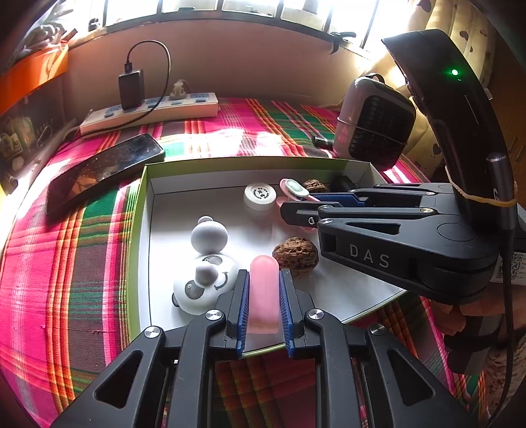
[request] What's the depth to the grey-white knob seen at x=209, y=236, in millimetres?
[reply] 128
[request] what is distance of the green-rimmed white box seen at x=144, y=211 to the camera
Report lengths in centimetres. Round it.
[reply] 13
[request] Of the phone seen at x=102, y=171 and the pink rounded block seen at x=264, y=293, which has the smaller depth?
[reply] pink rounded block
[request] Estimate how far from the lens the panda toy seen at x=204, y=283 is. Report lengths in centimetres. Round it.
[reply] 11
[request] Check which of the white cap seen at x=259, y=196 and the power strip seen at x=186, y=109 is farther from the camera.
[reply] power strip
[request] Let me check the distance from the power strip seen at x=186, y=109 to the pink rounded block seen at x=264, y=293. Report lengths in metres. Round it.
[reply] 0.30
